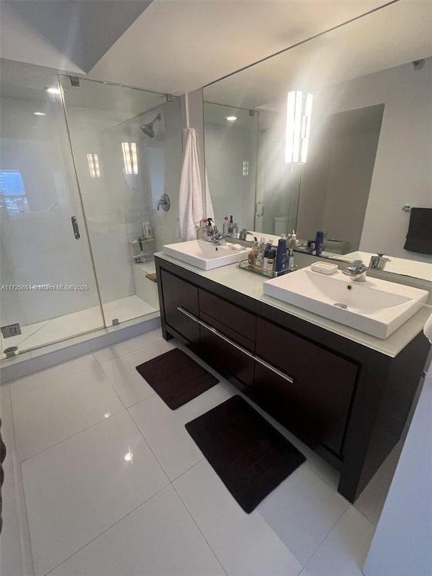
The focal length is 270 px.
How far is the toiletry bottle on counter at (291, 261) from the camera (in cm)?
168.8
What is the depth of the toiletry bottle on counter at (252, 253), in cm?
183.2
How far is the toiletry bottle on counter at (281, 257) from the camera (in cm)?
163.2
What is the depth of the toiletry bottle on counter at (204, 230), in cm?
244.3
